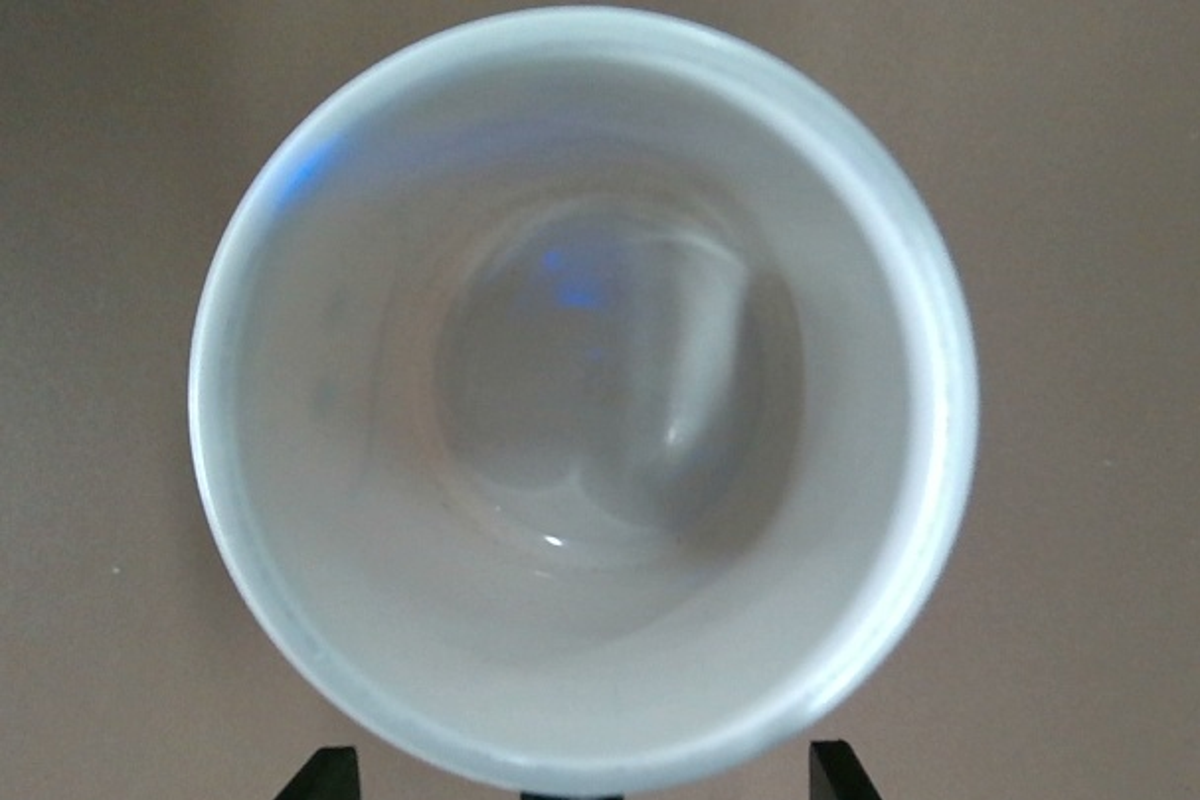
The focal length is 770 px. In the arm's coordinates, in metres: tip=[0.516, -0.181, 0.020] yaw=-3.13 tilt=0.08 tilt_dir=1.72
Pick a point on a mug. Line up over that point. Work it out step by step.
Mug: at (582, 394)
Where the gripper would land: (591, 695)
Error right in the image ≈ 0.000 m
Error up in the image ≈ 0.075 m
Image right, in the arm's axes = (cos(yaw), sin(yaw)) = (cos(-3.13), sin(-3.13)) = (-1.000, -0.012)
Image up, in the arm's axes = (-sin(yaw), cos(yaw)) = (0.012, -1.000)
Move = error right · image right + error up · image up = 0.000 · (-1.000, -0.012) + 0.075 · (0.012, -1.000) = (0.001, -0.075) m
Goal = tip + move = (0.516, -0.181) + (0.001, -0.075) = (0.517, -0.256) m
Length of the move = √(0.001² + (-0.075)²) = 0.075 m
Lined up to begin with (within 0.02 m)? 0.075 ≥ 0.02, so no
